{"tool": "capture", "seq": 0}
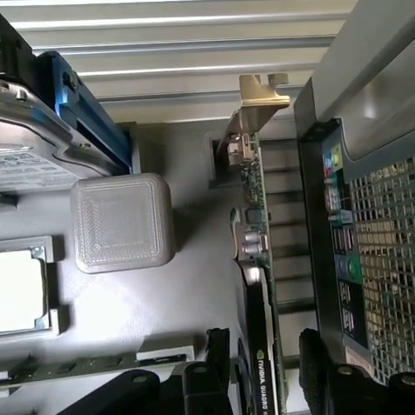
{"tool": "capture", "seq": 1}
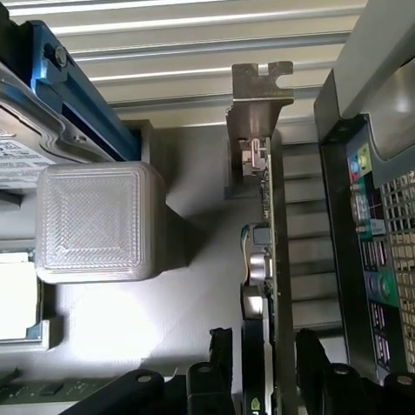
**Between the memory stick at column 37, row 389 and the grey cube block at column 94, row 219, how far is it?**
176 millimetres

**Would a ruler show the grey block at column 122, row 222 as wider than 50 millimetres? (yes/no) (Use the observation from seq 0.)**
No

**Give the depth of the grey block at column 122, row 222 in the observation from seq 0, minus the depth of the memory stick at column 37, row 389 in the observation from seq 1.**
-95 millimetres

